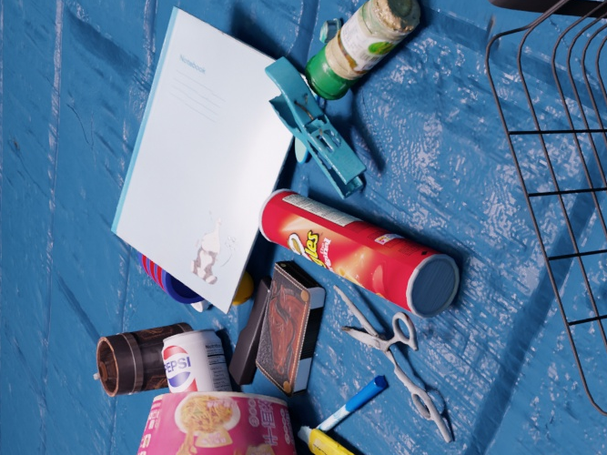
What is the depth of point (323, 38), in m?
0.731
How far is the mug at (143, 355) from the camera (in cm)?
105.4
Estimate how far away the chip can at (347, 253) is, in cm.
69.8
